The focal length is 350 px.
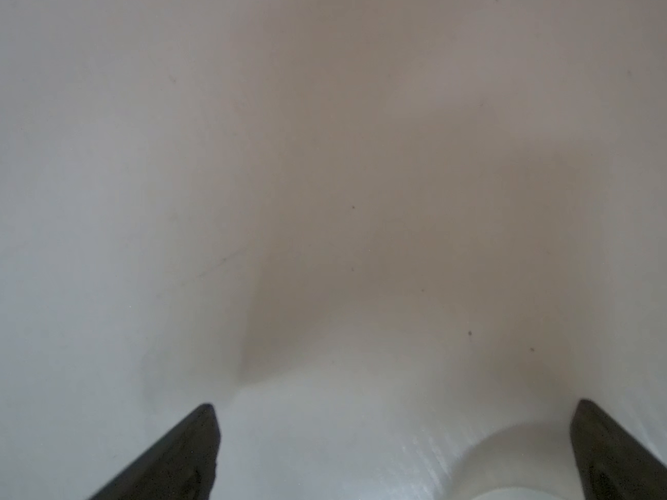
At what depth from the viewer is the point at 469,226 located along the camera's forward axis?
0.326 feet

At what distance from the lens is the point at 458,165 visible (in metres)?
0.10

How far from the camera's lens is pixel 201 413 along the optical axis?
0.10 m

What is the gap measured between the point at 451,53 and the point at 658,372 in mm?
106

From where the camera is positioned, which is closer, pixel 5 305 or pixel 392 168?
pixel 392 168

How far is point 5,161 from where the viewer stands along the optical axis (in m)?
0.14

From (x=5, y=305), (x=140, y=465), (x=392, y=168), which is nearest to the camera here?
(x=140, y=465)

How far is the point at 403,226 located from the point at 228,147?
2.46 inches

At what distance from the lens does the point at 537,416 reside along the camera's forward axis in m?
0.10

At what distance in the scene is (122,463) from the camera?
12.9 cm

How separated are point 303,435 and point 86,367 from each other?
77 millimetres

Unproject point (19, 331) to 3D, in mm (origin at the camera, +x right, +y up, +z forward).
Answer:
(-105, -25, 138)

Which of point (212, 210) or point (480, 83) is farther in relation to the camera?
point (212, 210)

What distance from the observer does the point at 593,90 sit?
0.09m

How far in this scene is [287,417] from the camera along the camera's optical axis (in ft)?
0.38

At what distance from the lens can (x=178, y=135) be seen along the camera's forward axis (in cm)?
12.4

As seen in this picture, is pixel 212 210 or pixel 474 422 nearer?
pixel 474 422

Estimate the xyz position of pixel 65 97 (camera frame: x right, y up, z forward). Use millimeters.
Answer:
(-92, 50, 134)

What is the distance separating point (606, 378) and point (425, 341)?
52mm

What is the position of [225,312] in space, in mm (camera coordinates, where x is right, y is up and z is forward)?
(-34, -18, 120)

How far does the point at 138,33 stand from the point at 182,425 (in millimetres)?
119

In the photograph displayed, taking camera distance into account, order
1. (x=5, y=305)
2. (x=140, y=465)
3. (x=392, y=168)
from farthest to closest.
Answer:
(x=5, y=305) > (x=392, y=168) > (x=140, y=465)

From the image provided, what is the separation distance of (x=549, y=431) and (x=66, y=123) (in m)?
0.18
